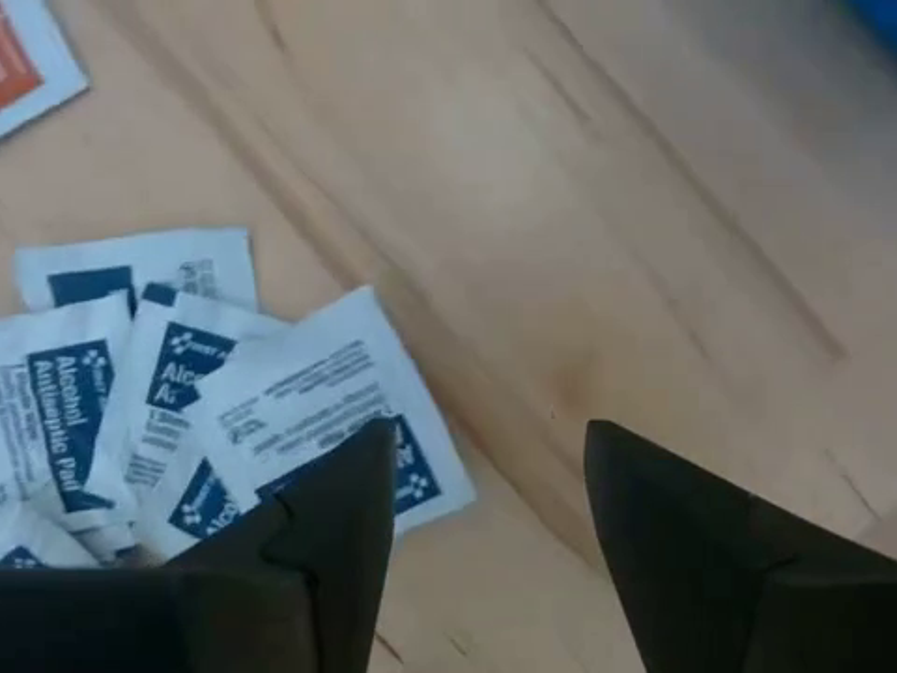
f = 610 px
Distance check: which is farther from the gripper's fingertips, the wipe packet located at <307, 382> or the alcohol pad packet located at <19, 543>?
The alcohol pad packet

right or left: where does the wipe packet located at <307, 382> have to go to get to the printed label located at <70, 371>?
Left

To be placed on the alcohol pad packet located at <19, 543>, does the printed label have to go down or up in the frame?
Down

Is advancing the gripper 4 cm enough to take its fingertips past the printed label? Yes or no?
Yes

